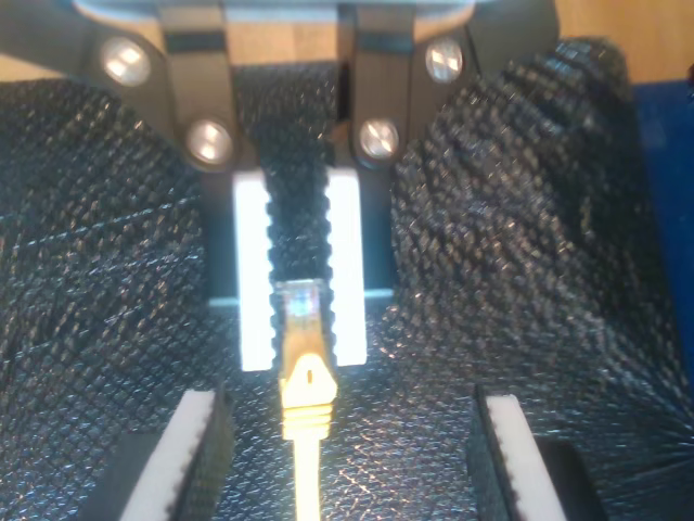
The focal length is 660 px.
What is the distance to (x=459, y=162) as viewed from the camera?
474 millimetres

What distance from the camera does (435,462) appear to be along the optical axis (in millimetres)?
439

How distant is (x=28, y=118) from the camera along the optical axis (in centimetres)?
45.2

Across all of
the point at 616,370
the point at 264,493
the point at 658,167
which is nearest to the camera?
the point at 264,493

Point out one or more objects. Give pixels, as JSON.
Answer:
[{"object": "cable", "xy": [307, 478]}]

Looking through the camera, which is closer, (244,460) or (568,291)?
(244,460)

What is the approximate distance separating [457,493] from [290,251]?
0.640 feet

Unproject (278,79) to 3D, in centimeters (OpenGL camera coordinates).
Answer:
(-5.5, 12.8, -47.4)

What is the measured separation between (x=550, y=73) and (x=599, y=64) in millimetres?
40

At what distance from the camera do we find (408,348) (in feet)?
1.480

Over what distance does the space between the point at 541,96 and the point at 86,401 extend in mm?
380

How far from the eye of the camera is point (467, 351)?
45.4cm

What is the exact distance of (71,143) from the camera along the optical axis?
451 mm

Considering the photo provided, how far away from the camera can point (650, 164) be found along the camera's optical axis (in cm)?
49.1

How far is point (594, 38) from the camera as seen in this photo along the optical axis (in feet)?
1.660

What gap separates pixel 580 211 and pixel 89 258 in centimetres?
34.2

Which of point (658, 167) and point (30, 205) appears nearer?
point (30, 205)

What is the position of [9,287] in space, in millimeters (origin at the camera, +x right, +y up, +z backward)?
(-227, -19, -436)
